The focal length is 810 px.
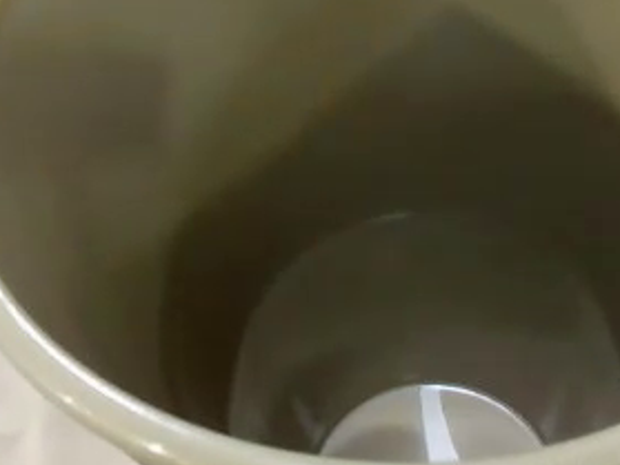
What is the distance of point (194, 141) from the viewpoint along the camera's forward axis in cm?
12.4

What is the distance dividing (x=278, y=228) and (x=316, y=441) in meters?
0.05

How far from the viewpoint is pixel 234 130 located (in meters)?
0.13

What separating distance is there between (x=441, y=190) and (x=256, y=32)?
5.0cm

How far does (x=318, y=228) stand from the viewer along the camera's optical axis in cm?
15.5

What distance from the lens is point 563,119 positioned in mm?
129

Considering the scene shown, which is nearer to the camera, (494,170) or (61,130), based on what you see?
(61,130)

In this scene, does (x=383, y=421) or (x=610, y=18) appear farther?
(x=383, y=421)

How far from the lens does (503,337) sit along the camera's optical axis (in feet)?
0.53

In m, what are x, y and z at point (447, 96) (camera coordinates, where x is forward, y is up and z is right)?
(0.135, 0.023, 0.023)

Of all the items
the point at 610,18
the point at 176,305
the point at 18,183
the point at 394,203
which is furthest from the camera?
the point at 394,203

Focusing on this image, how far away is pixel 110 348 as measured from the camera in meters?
0.10

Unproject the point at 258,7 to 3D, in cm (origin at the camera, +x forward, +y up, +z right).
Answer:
(11.8, 3.3, -0.8)

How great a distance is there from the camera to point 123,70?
0.351 ft

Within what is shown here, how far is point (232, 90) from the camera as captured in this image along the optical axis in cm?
12.4

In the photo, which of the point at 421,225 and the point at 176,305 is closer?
the point at 176,305

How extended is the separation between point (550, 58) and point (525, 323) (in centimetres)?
5.8

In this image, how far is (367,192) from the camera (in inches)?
6.00

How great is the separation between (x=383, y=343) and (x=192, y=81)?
0.07m

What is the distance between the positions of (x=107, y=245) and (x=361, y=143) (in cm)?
5.3

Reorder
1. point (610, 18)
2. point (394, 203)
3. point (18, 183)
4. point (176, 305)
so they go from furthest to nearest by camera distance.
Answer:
point (394, 203), point (176, 305), point (610, 18), point (18, 183)

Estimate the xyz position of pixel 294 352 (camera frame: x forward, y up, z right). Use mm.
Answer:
(161, -24, -3)

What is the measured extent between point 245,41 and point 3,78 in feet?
0.14
